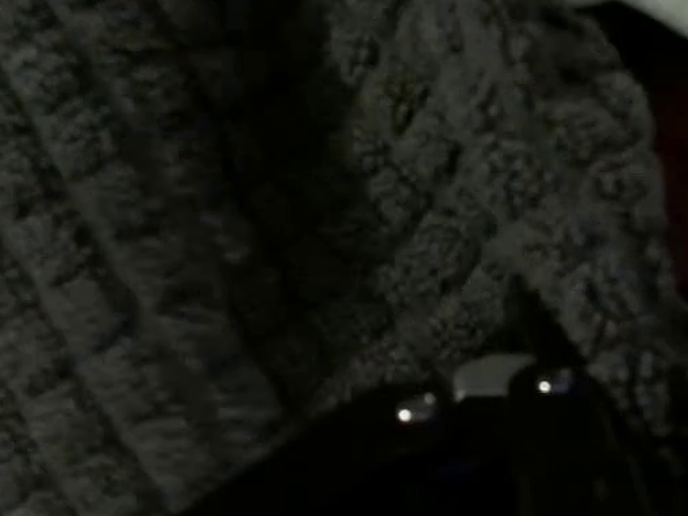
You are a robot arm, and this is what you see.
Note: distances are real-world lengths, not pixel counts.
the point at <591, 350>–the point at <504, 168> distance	0.031 m
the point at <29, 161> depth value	0.166 m
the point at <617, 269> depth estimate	0.134 m
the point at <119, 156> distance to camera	0.163 m
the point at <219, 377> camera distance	0.159 m
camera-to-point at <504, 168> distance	0.146 m
